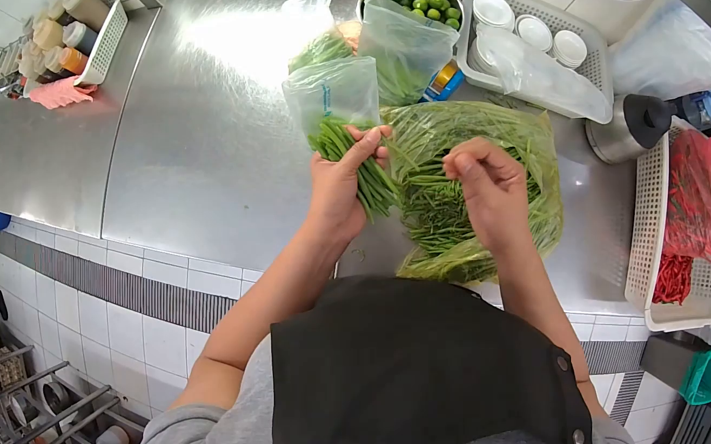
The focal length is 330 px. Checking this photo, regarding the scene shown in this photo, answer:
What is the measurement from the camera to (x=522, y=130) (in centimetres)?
47.3

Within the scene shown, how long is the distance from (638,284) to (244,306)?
2.332 ft

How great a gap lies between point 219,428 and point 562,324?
1.241 feet

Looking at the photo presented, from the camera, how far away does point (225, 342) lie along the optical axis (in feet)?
1.17

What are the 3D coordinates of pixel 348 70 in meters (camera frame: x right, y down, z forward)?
(-0.011, -0.204, 0.414)

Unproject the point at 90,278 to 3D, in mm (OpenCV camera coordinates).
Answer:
(-1710, 324, 1605)

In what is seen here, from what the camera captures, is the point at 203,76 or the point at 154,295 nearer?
the point at 203,76

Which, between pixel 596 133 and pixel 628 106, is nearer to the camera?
pixel 628 106

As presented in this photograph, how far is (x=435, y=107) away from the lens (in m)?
0.49

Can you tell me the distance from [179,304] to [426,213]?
4.959 feet

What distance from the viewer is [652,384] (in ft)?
4.58

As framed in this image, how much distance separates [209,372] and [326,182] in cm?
24.8

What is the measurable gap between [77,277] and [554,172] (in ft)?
8.23

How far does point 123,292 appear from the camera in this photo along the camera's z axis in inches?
62.36

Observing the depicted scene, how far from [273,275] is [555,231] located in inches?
16.54

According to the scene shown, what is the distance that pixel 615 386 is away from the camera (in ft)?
4.67

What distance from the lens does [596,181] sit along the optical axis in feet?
1.94

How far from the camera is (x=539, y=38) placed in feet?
1.69

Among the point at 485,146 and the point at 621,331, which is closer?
the point at 485,146

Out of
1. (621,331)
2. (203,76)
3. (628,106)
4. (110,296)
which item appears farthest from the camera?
(110,296)

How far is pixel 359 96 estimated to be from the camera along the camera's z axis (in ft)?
1.47

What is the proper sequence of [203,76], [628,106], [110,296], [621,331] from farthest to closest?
[110,296]
[621,331]
[203,76]
[628,106]

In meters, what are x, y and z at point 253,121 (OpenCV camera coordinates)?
(-0.193, -0.189, 0.587)
